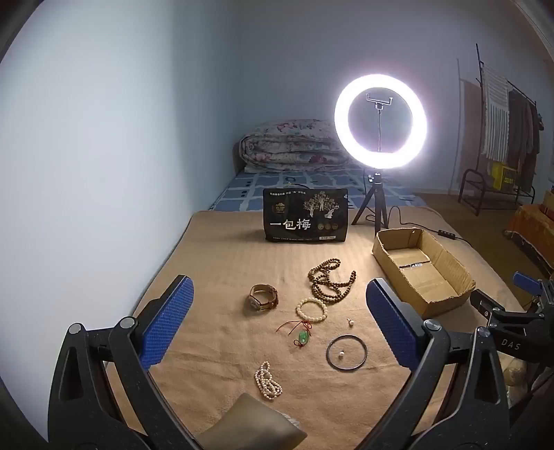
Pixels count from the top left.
Does the green pendant seen at column 304, row 336 or the watch seen at column 264, row 298 sit farther from the camera?
=> The watch is more distant.
between the tan blanket seen at column 215, row 263 and the spot at pixel column 296, row 133 which is further from camera
=> The spot at pixel column 296, row 133.
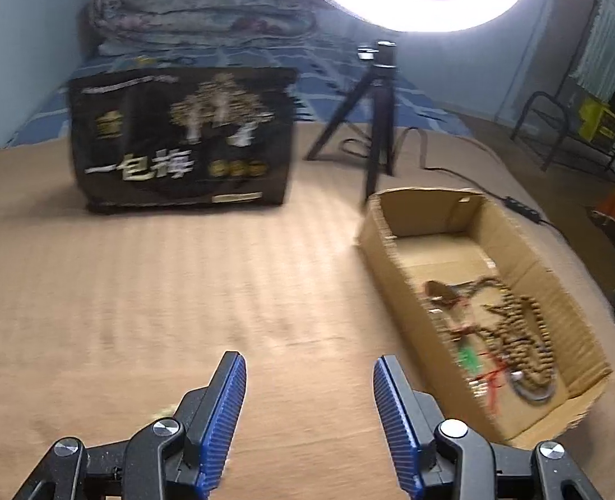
Does the box seen at column 475, row 235 or the spot at pixel column 574, row 437 sit farther from the camera?
=> The box seen at column 475, row 235 is more distant.
between the spot at pixel column 488, row 289 and the spot at pixel column 440, row 129 which is further from camera
=> The spot at pixel column 440, row 129.
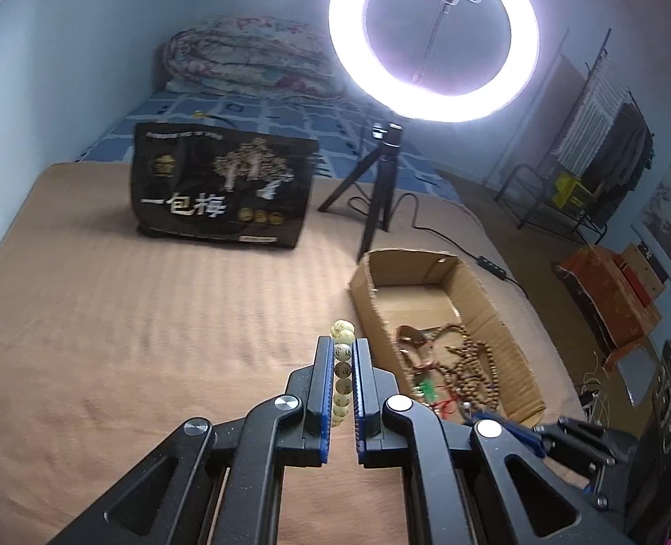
Does the bedspread seen at column 127, row 329 or the spot at pixel column 210, row 216 sit farther from the camera?
=> The spot at pixel column 210, row 216 is more distant.
between the spot at pixel column 520, row 240 and the spot at pixel column 235, row 154 which is further from camera
=> The spot at pixel column 520, row 240.
